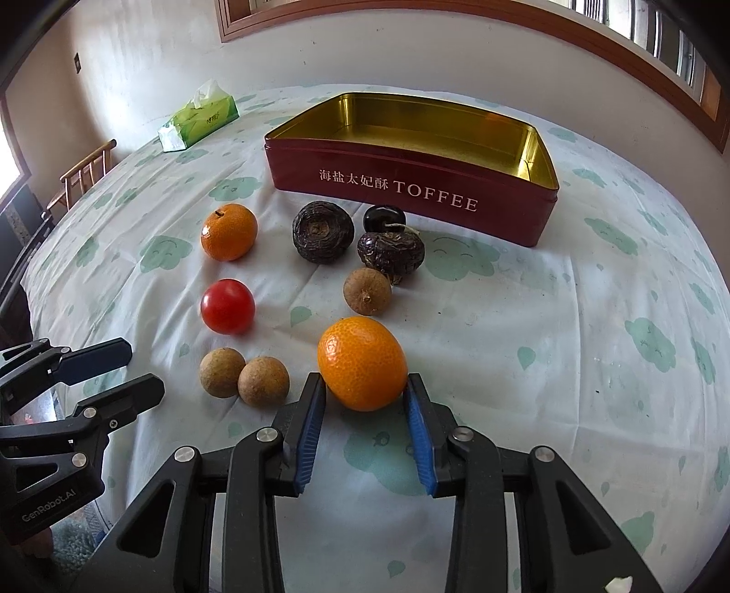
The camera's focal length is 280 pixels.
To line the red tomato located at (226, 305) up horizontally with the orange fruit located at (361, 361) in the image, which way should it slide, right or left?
right
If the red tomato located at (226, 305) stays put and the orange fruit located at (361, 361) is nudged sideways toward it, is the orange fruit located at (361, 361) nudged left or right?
left
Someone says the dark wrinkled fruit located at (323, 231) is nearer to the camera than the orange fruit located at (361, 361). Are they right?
no
